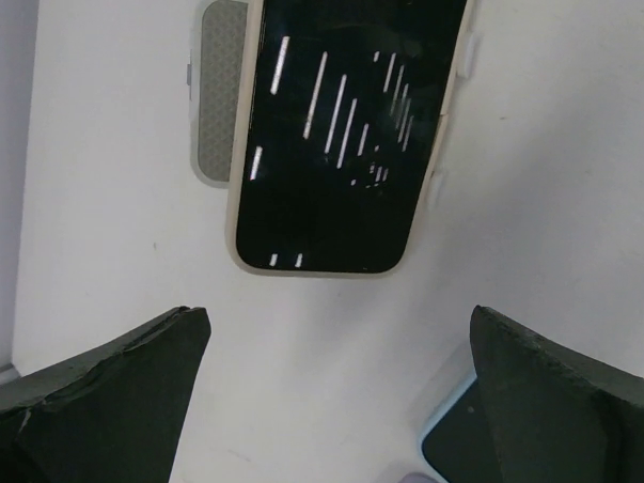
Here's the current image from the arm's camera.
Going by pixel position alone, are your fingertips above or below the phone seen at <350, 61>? below
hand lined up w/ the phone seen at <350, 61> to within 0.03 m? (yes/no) no
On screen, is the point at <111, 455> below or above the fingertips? below
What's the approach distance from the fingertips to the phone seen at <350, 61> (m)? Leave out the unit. 0.070
